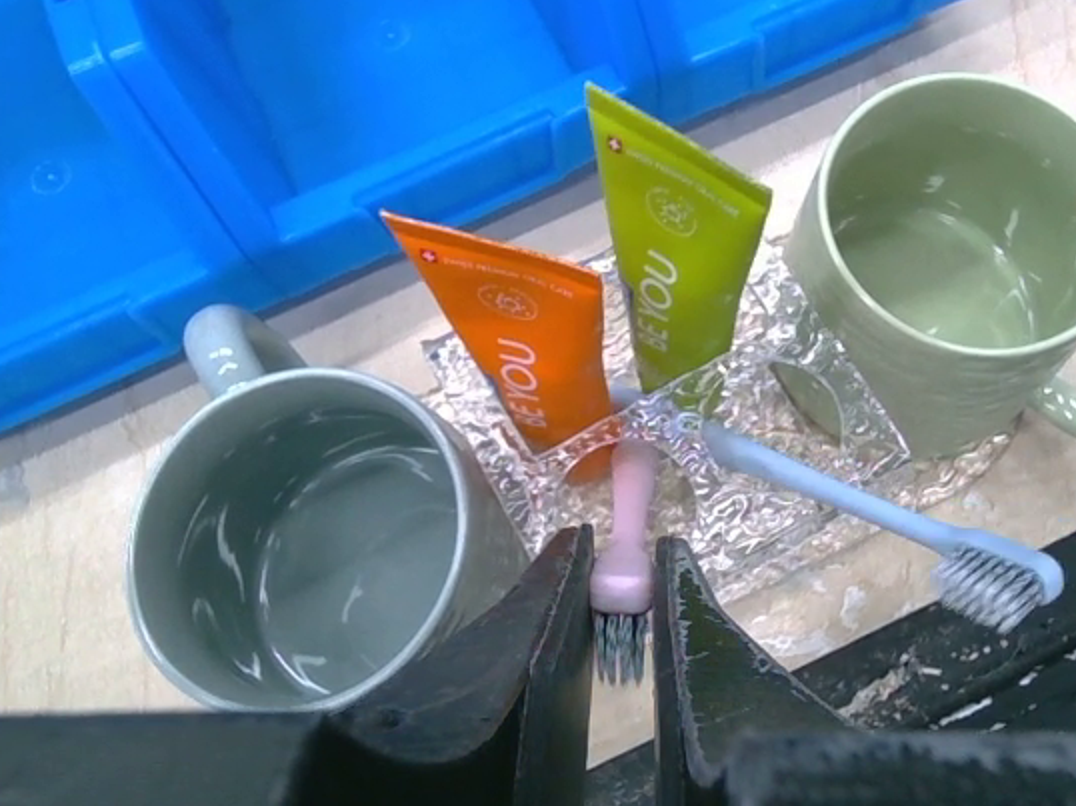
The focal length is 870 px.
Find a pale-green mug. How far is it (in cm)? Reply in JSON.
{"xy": [961, 245], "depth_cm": 32.2}
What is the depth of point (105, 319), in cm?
28.1
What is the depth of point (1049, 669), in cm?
28.8
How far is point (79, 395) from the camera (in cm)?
30.1
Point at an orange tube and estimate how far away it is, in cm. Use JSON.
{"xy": [519, 299], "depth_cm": 18.4}
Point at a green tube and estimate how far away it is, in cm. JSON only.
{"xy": [685, 205], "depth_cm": 17.5}
